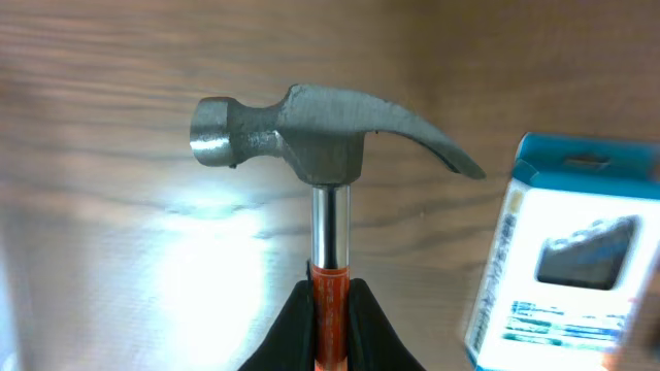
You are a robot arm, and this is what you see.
Of the surface at column 564, row 350 and the surface at column 352, row 20, the one nearer the lens is the surface at column 352, row 20.
Comparing the surface at column 631, row 194 with the surface at column 163, row 258, the nearer to the camera is the surface at column 631, row 194.
The distance from the surface at column 135, row 201 to the surface at column 572, row 325 is 265 mm.
Between the surface at column 538, row 202 and the surface at column 135, row 201, the one lying at greater depth is the surface at column 135, row 201.
In camera coordinates, the surface at column 572, row 325 has a depth of 189 mm.
